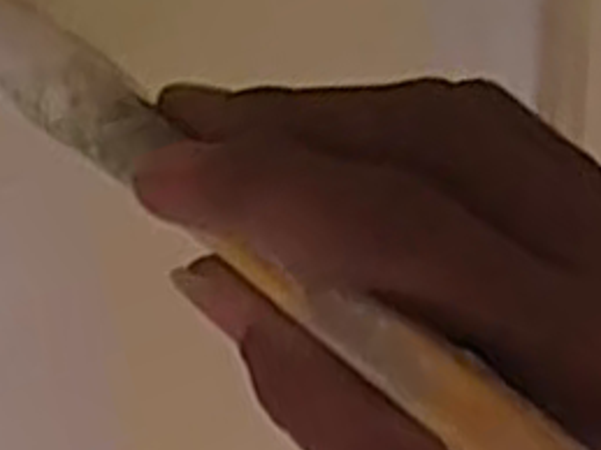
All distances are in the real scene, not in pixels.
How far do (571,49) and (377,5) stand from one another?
0.076 meters

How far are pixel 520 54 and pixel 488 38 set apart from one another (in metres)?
0.016

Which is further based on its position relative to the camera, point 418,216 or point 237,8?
point 237,8

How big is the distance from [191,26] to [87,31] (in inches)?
1.26

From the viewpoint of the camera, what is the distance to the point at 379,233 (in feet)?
0.816

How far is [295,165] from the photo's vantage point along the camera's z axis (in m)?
0.256

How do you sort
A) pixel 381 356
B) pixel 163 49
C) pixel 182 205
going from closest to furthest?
pixel 381 356
pixel 182 205
pixel 163 49

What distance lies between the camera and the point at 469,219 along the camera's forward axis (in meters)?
0.250

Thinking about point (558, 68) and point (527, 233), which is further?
point (558, 68)

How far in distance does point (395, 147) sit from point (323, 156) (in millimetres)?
12

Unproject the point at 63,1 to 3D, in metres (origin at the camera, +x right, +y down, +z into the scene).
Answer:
(-0.072, -0.068, 0.467)

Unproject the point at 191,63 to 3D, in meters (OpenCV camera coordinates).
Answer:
(-0.033, -0.049, 0.466)

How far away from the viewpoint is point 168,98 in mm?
287

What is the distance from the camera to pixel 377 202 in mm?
251

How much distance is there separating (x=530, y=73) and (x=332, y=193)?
0.247 meters

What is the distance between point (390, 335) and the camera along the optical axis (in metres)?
0.237

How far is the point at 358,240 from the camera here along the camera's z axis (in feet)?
0.814

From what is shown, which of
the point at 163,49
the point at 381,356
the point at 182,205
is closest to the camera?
the point at 381,356

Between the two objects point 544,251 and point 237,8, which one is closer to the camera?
point 544,251

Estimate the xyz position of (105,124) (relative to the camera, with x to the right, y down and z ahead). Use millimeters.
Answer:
(-35, -18, 272)

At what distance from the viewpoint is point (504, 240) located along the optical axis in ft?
0.817

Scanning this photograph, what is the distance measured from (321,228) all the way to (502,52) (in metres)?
0.242

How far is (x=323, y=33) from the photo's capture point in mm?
465
